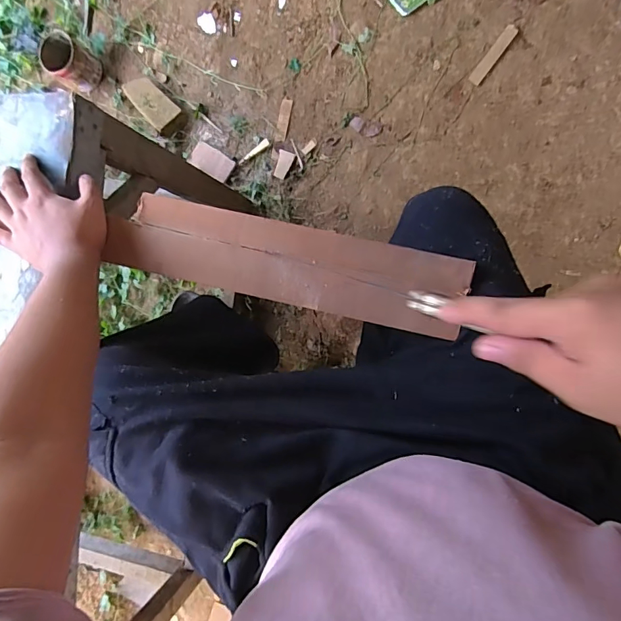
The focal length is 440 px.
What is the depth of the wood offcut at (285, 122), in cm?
107.5
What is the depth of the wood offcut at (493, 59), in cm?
94.5
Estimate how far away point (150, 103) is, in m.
1.117
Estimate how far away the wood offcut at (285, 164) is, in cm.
108.4
